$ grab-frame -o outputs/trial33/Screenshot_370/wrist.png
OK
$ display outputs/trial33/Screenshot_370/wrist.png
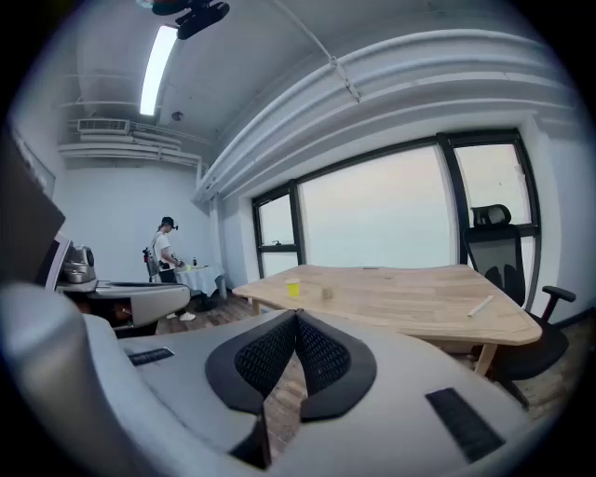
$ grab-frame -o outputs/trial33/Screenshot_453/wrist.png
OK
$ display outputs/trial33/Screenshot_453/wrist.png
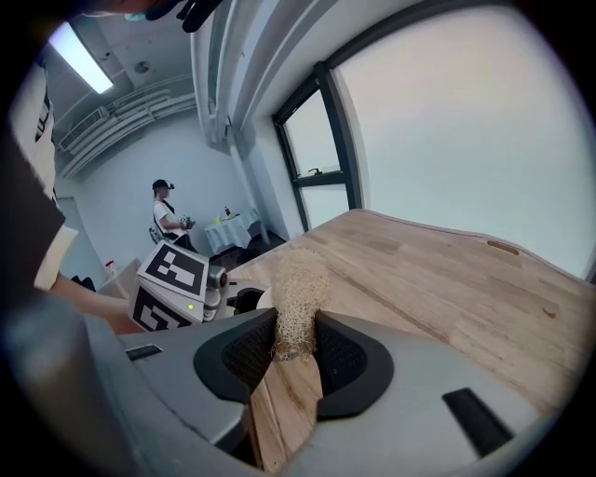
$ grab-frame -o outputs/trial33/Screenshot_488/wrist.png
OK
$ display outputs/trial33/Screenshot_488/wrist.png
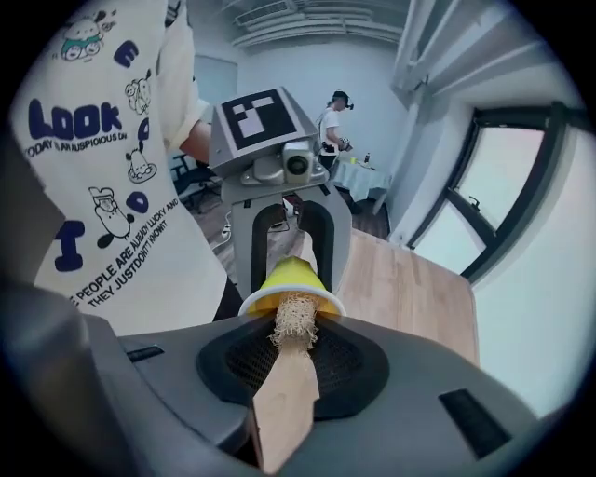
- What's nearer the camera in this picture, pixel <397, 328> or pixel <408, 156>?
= pixel <397, 328>
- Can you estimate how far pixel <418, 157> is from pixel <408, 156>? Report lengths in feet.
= 0.8
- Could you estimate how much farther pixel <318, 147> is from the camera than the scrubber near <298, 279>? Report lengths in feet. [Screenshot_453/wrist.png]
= 3.4
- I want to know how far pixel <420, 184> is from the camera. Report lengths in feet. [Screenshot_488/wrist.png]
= 3.5
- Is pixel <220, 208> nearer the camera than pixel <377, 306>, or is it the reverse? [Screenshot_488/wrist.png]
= pixel <377, 306>
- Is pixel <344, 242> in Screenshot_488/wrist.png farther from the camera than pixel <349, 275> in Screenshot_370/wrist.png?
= nope
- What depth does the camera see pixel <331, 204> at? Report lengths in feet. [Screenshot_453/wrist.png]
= 4.3
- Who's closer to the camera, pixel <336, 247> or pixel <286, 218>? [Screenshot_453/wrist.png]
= pixel <336, 247>
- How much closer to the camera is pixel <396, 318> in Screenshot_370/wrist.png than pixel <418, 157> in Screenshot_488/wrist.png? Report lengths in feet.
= 2.8
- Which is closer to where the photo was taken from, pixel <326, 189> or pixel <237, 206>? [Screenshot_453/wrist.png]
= pixel <326, 189>
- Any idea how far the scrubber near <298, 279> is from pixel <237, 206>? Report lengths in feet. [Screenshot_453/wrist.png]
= 7.8
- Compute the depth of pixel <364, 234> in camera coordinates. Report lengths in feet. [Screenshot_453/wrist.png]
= 1.6
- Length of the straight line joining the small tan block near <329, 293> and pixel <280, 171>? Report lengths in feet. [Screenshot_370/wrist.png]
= 4.4
